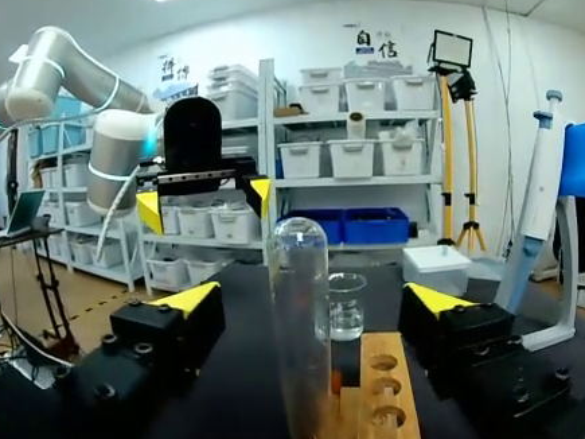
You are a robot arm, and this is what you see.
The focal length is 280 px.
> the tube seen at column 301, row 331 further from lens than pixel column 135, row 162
no
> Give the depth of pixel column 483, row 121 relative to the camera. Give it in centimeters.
Its depth is about 190.9 cm.
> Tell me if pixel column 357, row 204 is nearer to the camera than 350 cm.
yes
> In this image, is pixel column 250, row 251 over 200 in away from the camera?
no
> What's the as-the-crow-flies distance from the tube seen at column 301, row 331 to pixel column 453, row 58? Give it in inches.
Close to 72.0 in.
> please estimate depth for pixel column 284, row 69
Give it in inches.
Close to 88.2 in.
